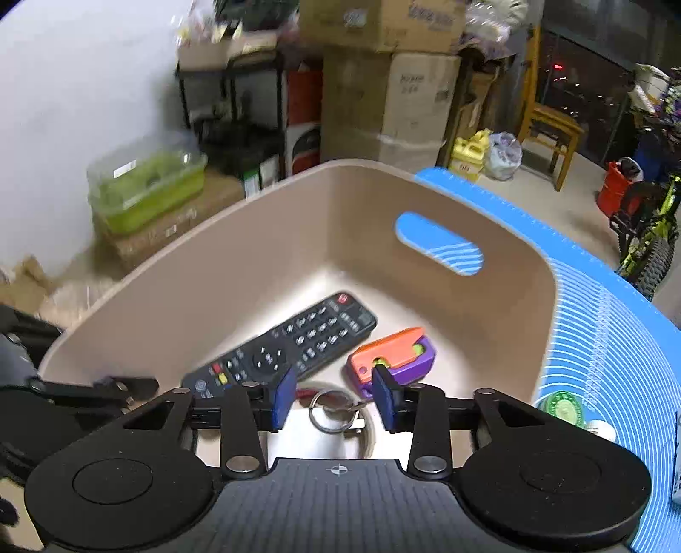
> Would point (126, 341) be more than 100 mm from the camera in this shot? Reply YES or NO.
YES.
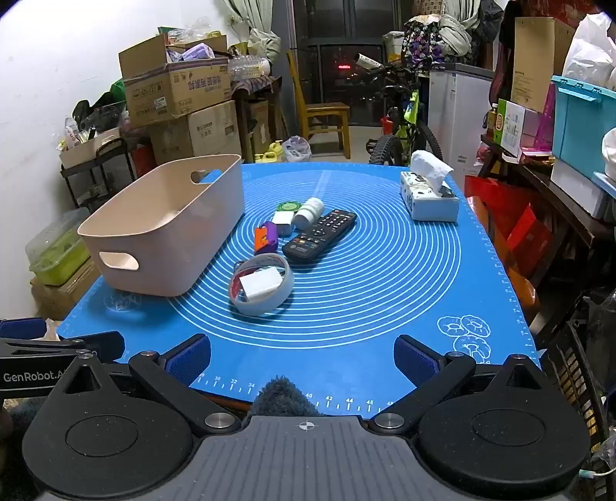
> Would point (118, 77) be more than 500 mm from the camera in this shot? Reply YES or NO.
YES.
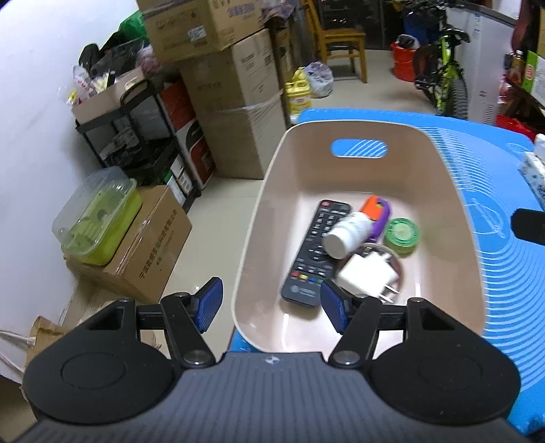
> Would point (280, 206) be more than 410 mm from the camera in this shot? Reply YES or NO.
NO.
